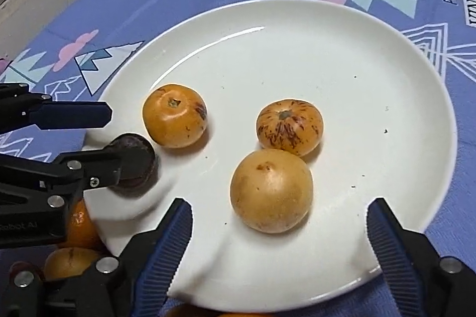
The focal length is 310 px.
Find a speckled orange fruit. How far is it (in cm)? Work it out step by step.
Pixel: (289, 128)
Edges: (257, 117), (322, 134)
Size in the image = sqrt((322 - 257)**2 + (134 - 117)**2) = 67 px
Real size ~ 4.0 cm
Distance = focal length * real size / size in the image = 310 * 4.0 / 67 = 18.5 cm
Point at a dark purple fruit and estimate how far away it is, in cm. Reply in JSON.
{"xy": [140, 165], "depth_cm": 18.3}
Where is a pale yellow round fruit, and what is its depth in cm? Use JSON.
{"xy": [272, 191], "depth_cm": 14.8}
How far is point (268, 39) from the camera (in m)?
0.273
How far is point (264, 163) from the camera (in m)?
0.155
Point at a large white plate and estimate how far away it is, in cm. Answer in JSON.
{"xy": [359, 77], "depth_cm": 23.6}
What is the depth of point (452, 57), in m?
0.252
